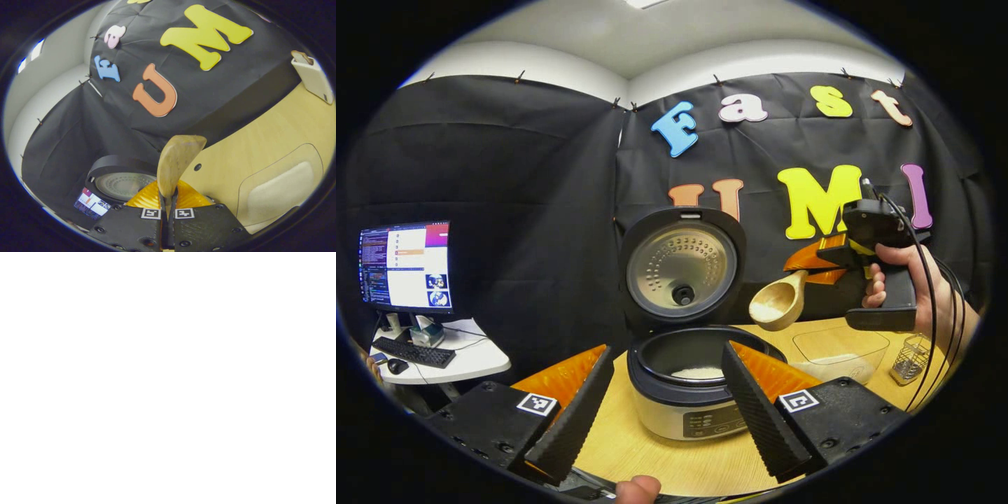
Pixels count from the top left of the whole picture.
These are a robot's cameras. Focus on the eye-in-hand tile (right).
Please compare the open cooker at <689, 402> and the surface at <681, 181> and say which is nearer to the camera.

the open cooker at <689, 402>

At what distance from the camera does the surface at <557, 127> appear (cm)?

73.0 cm

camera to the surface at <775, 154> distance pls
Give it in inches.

27.0 in

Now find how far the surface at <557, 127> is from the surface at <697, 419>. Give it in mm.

1120 mm

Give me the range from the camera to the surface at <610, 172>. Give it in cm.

94.4 cm

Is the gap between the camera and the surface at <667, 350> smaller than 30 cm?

no

